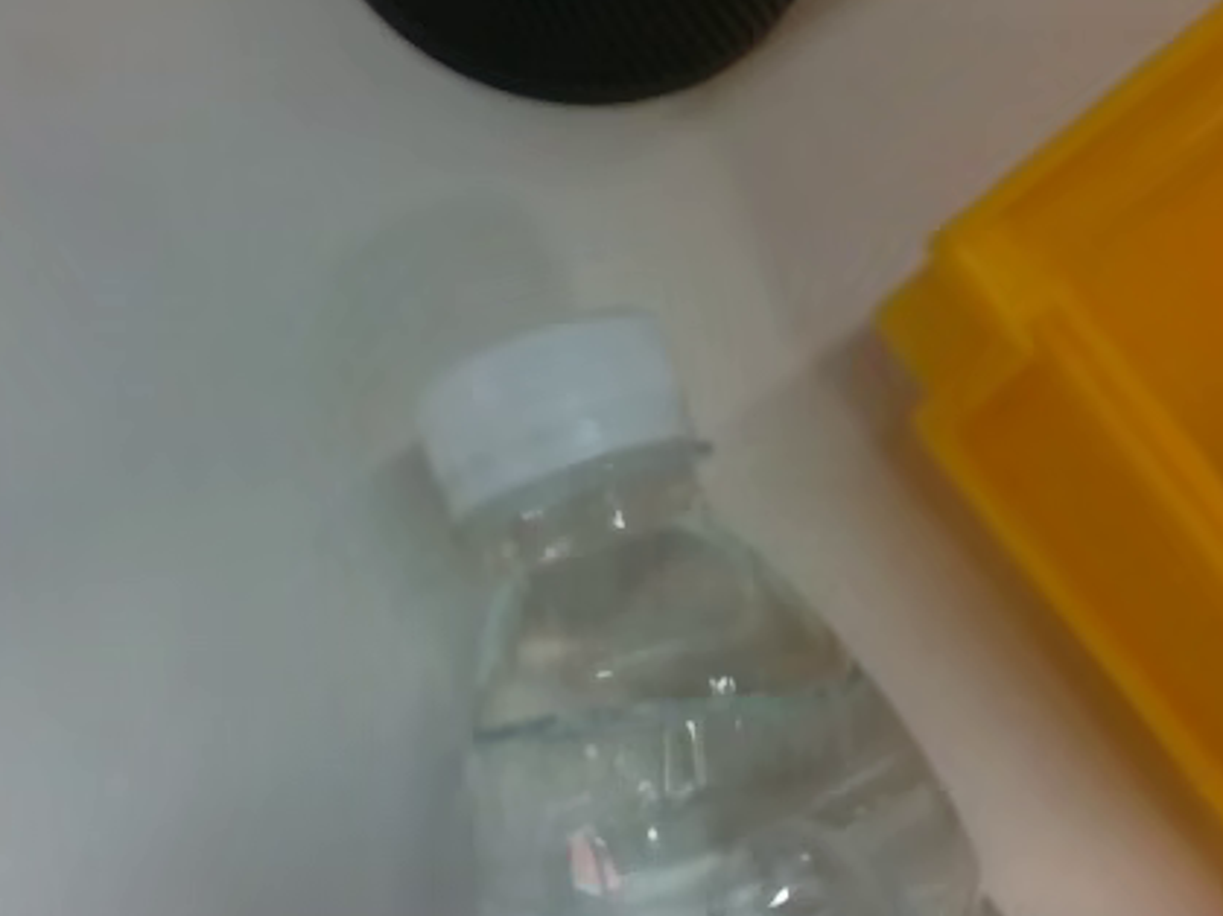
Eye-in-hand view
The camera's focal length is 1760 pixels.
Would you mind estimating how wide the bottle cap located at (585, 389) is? 1.6 cm
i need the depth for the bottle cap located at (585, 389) 20.0 cm
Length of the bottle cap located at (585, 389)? 3.0 cm
